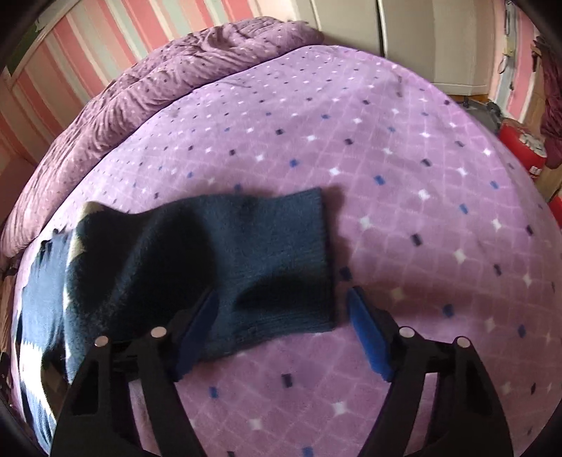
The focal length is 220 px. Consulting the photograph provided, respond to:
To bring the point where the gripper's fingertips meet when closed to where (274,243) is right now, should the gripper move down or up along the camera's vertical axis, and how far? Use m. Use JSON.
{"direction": "up", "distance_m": 0.028}

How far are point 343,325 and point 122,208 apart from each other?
0.30 metres

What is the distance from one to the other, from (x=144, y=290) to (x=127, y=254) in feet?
0.11

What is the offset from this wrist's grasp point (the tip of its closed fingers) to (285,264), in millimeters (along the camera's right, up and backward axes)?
(2, 16, -1)

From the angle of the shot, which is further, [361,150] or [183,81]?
[183,81]

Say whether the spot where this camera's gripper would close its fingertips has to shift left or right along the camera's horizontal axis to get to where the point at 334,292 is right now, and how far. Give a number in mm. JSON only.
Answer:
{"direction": "right", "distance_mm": 30}

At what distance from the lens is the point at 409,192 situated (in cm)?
13.4

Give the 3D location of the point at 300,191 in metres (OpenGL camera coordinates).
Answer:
(0.014, 0.029, -0.154)

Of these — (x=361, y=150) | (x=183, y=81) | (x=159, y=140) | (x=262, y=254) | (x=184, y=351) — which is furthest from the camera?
(x=183, y=81)

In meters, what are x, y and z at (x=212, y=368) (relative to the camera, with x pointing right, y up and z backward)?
(-0.045, -0.090, -0.116)

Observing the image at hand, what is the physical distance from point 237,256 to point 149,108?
1.759ft

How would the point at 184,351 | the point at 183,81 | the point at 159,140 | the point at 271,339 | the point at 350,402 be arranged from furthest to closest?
the point at 183,81, the point at 159,140, the point at 271,339, the point at 350,402, the point at 184,351

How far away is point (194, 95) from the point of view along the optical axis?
40.3 centimetres

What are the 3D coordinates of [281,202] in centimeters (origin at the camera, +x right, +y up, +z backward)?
(0.0, 2.1, -15.5)

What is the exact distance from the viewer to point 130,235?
5.82 inches

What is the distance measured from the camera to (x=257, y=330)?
118 millimetres

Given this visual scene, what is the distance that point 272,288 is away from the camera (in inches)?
4.96

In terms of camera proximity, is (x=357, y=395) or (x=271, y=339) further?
(x=271, y=339)

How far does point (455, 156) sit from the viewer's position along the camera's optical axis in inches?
5.23

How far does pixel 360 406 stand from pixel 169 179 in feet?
0.90

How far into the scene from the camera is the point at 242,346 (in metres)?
0.12

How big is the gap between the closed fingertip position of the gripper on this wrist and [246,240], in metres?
0.04

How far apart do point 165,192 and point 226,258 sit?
133 millimetres

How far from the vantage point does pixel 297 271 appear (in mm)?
127

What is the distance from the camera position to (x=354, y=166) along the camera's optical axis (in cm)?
15.8

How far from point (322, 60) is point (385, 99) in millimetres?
231

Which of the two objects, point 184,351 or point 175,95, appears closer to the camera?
point 184,351
